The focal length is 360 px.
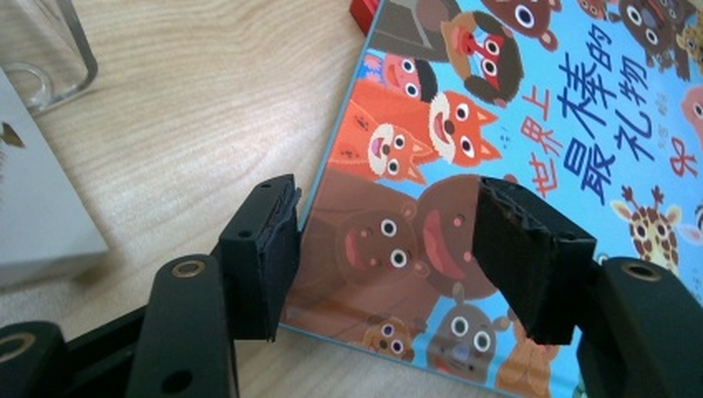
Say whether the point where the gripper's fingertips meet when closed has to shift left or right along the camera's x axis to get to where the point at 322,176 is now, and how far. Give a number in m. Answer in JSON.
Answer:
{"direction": "left", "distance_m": 0.019}

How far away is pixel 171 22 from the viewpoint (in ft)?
0.405

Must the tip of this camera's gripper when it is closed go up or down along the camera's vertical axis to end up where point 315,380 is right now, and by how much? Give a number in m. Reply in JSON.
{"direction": "down", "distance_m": 0.050}

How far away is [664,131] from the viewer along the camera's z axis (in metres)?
0.182

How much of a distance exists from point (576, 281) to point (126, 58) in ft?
0.455

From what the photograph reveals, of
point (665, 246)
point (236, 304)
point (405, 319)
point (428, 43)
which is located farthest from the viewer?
point (665, 246)

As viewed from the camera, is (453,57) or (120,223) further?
(453,57)

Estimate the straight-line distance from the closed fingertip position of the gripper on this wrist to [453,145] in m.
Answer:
0.036

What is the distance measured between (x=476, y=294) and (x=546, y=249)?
0.042 meters

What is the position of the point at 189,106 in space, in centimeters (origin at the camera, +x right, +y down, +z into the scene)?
(-5.3, -3.0, 11.9)

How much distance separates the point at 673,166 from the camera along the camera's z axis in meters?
0.176

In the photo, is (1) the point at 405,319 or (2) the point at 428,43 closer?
(1) the point at 405,319

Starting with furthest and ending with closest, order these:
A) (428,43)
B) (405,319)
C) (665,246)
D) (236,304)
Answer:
(665,246)
(428,43)
(405,319)
(236,304)

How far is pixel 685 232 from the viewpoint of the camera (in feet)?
0.545

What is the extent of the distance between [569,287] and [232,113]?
109 millimetres

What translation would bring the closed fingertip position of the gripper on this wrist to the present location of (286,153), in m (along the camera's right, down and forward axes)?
(-0.033, -0.022, 0.014)

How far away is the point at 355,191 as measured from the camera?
0.346 ft

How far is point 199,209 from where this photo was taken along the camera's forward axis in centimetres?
11.2

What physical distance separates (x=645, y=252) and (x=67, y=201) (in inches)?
8.11

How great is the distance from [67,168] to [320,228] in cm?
7.5

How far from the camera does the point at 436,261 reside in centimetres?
10.6

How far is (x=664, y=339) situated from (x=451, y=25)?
0.130 m

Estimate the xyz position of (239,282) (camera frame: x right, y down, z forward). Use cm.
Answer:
(-2.1, 1.6, 6.9)

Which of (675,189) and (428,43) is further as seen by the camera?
(675,189)

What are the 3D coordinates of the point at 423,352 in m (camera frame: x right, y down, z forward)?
(0.021, 0.044, 0.102)

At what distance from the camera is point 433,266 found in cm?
10.5

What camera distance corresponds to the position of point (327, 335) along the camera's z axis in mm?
103
